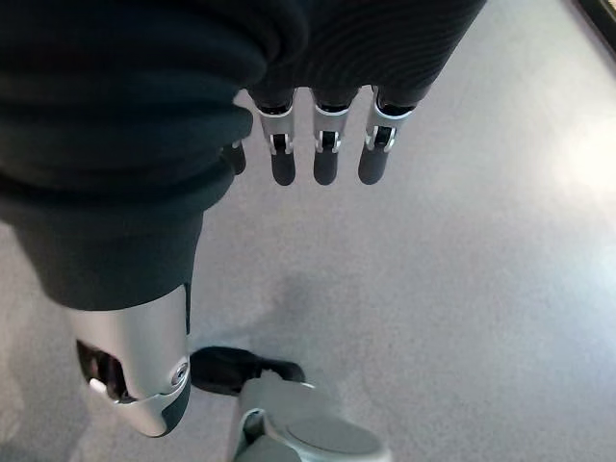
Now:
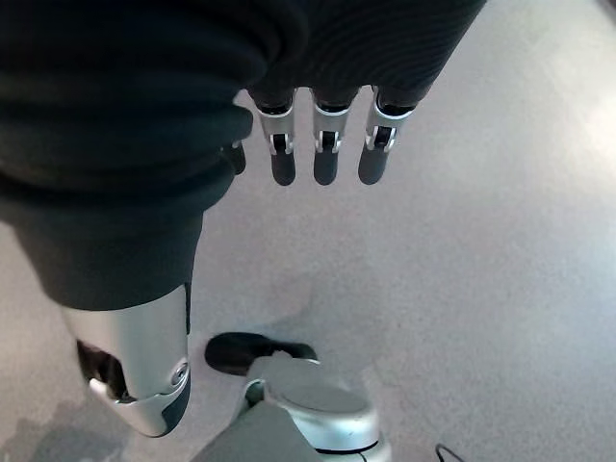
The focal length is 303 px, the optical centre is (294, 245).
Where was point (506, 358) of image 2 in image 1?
[493, 383]
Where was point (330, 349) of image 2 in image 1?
[319, 369]
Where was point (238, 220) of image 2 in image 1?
[229, 228]
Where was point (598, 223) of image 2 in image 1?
[582, 252]
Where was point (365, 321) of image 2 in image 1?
[356, 340]
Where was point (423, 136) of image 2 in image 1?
[420, 155]
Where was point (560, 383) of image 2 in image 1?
[544, 409]
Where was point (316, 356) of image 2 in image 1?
[305, 377]
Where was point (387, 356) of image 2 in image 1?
[377, 377]
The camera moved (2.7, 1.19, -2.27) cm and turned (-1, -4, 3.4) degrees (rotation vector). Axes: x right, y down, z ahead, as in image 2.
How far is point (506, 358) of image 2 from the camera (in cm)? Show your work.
In image 1: (493, 383)
Lens distortion: small
With the camera's turn undone = (493, 383) rotated by (1, 4, -3.4) degrees = (531, 370)
Parallax in x = 531 - 506 = 25 px
Pixels from centre = 531 - 294 = 237 px
Depth = (focal length * move right - pixels from centre * move ahead) / parallax = (303 * 2.7 - 237 * (-2.27)) / 25 = (818.1 - (-537.99)) / 25 = 1356.09 / 25 = 54.2 cm
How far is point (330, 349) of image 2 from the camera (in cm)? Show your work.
In image 1: (319, 369)
Lens distortion: small
With the camera's turn undone = (319, 369) rotated by (1, 4, -3.4) degrees = (347, 362)
Parallax in x = 347 - 330 = 17 px
Pixels from centre = 347 - 294 = 53 px
Depth = (focal length * move right - pixels from centre * move ahead) / parallax = (303 * 2.7 - 53 * (-2.27)) / 17 = (818.1 - (-120.31)) / 17 = 938.41 / 17 = 55.2 cm
